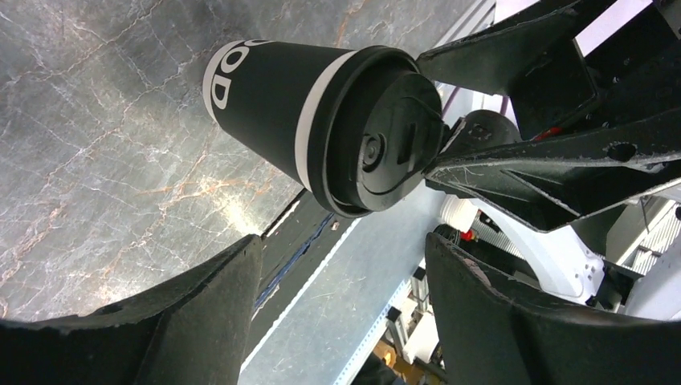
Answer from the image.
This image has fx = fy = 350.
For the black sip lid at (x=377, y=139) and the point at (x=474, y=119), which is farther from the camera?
the point at (x=474, y=119)
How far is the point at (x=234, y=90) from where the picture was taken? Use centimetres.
18.7 cm
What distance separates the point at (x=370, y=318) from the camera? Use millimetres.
676 mm
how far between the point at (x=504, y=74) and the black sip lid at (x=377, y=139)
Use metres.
0.115 m
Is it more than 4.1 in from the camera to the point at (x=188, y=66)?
yes
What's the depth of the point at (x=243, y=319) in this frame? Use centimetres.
11.8 cm
